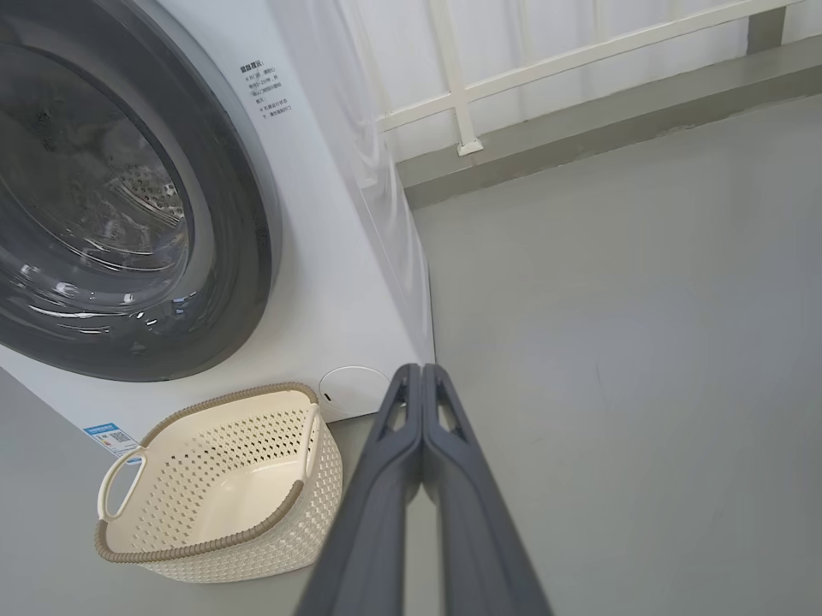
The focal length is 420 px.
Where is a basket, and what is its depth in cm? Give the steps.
Location: (223, 516)
Edges: (201, 403), (232, 580)
Size in the image = √((232 − 201)² + (580 − 403)²) = 180 px
Physical size ≈ 23.7 cm
Distance from the camera = focal length × physical size ÷ size in the image = 420 × 23.7 ÷ 180 = 55.3 cm
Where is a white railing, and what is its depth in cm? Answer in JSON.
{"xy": [463, 92], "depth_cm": 105.6}
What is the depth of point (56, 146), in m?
0.408
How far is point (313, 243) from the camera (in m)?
0.449
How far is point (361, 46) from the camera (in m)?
1.023
